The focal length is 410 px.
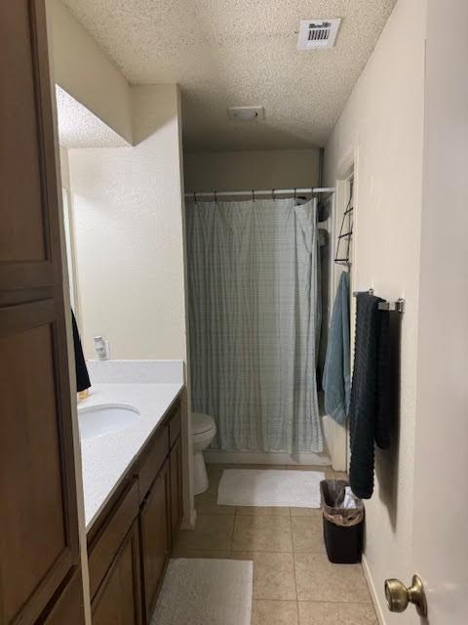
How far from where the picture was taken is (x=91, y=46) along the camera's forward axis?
169 centimetres

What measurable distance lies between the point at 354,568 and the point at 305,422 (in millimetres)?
1096

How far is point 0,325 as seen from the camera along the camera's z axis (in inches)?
25.1

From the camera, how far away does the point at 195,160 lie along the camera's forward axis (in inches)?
135

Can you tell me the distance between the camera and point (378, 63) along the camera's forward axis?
1714 mm

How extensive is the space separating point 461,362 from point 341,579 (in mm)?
1885

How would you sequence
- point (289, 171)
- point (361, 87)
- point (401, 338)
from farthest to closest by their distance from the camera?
point (289, 171)
point (361, 87)
point (401, 338)

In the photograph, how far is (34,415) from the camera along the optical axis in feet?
2.38

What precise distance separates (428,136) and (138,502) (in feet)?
4.78

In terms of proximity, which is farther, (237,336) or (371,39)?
(237,336)

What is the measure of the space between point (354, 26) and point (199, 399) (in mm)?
2414

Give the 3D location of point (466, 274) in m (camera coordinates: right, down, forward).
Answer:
(0.32, -0.05, 0.55)

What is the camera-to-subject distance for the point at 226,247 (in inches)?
115

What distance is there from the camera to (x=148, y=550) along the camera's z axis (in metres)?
1.63

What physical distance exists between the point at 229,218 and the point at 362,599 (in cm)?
231

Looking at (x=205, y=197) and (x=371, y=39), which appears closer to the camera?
(x=371, y=39)

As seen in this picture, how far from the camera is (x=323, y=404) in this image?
3.18 meters

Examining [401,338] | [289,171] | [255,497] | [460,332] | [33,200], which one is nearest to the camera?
[460,332]

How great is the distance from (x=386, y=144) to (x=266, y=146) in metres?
1.83

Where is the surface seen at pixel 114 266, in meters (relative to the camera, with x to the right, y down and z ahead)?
(-0.66, -0.26, 2.25)

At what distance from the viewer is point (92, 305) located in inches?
90.6

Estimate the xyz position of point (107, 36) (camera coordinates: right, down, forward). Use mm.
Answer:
(-523, -1142, 1682)

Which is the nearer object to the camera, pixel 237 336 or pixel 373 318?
pixel 373 318
